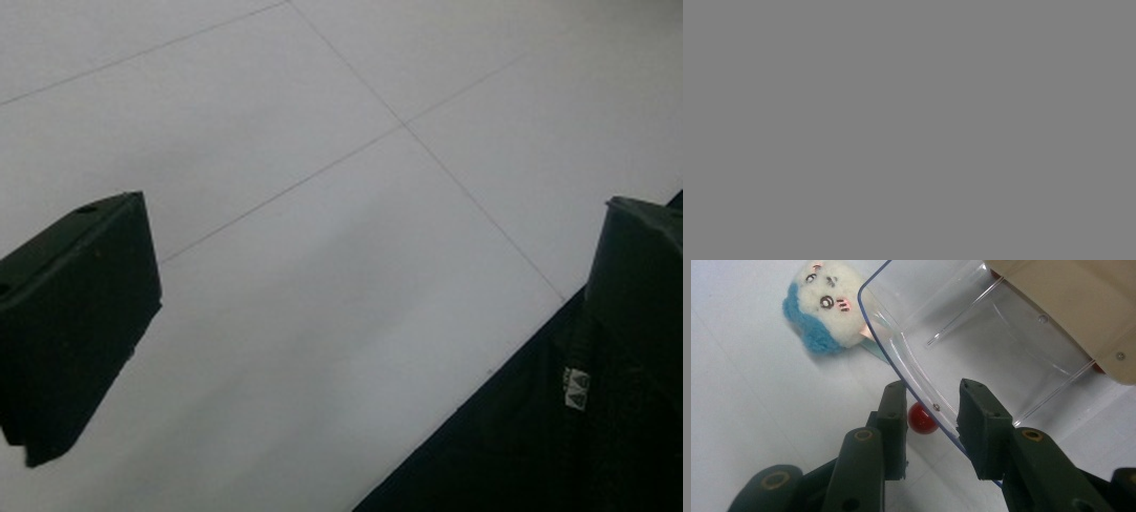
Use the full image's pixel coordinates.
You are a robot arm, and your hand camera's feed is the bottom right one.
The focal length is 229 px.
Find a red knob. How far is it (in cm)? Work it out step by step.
Location: (922, 417)
Edge pixels: (909, 408), (929, 433)
Size in pixels = √((929 - 909)² + (433 - 408)²) = 32 px
Actual size ≈ 1.4 cm
Depth = focal length · actual size / size in pixels = 229 · 1.4 / 32 = 10.0 cm
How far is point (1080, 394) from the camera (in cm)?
14.9
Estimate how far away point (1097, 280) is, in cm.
14.7
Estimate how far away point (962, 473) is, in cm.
13.9
